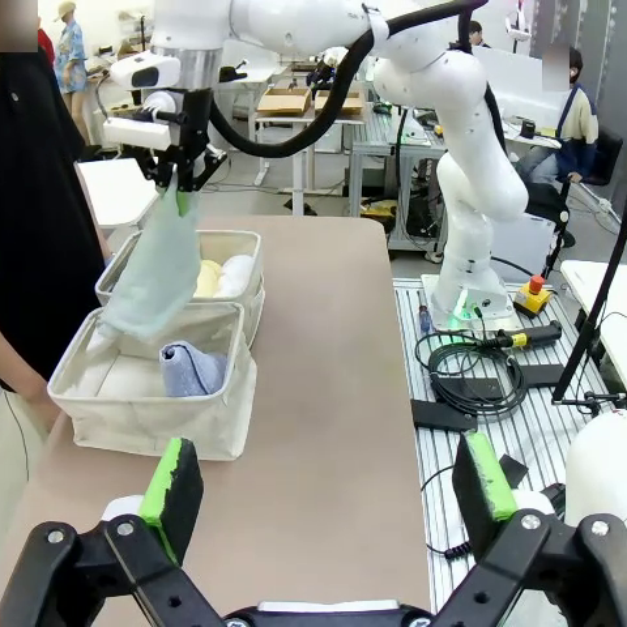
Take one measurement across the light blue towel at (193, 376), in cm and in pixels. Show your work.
True size ≈ 6.5 cm
Edges: (193, 346), (193, 396)
Size in the image = 396 − 346 = 50 px
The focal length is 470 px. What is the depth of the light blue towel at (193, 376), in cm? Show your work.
Depth = focal length × true size / size in the image = 470 × 6.5 / 50 = 61.1 cm
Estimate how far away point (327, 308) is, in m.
0.96
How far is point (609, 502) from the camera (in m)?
0.36
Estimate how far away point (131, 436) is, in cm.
65.3
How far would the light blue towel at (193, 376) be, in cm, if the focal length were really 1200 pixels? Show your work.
Depth = focal length × true size / size in the image = 1200 × 6.5 / 50 = 156.0 cm
